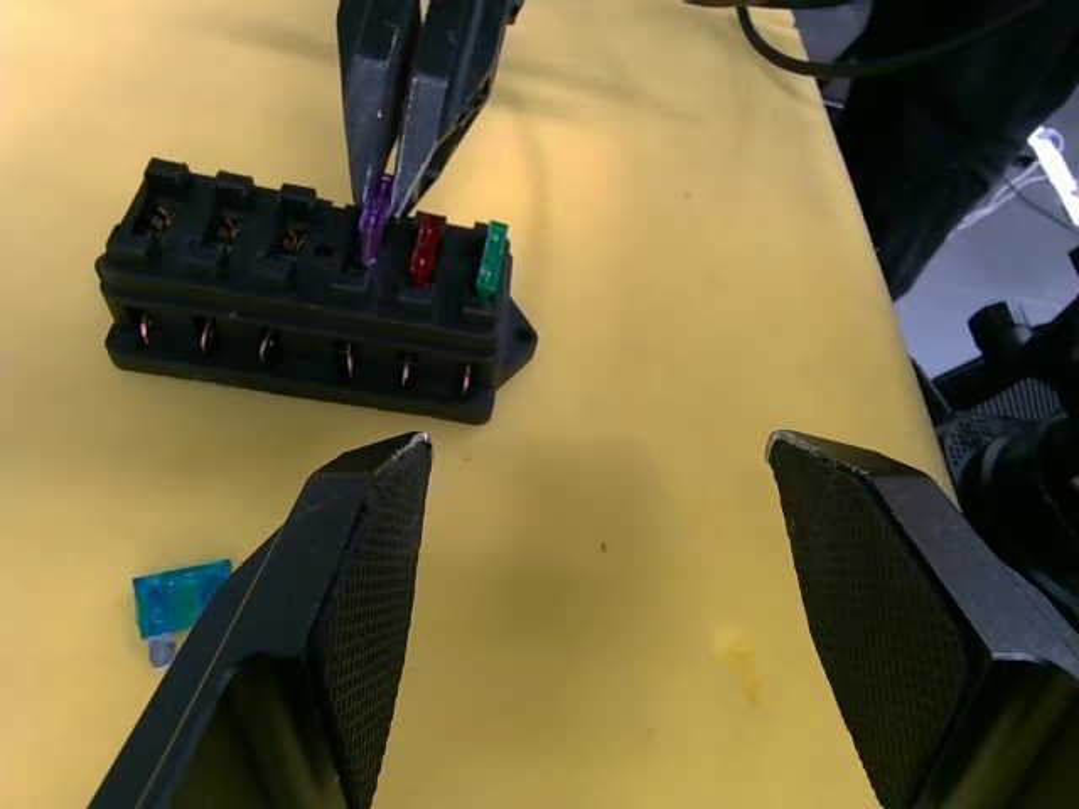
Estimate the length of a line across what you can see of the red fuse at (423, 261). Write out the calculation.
Actual size ≈ 1.8 cm
Opposite edges: (418, 287), (433, 216)
Apparent size = √((433 - 418)² + (287 - 216)²) = 73 px
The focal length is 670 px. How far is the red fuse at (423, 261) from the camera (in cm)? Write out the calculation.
Distance = focal length · actual size / apparent size = 670 · 1.8 / 73 = 16.5 cm
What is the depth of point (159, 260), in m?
0.150
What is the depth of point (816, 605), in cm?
8.7
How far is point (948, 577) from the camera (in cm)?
6.2
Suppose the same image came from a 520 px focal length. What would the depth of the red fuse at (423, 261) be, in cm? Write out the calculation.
Distance = focal length · actual size / apparent size = 520 · 1.8 / 73 = 12.8 cm
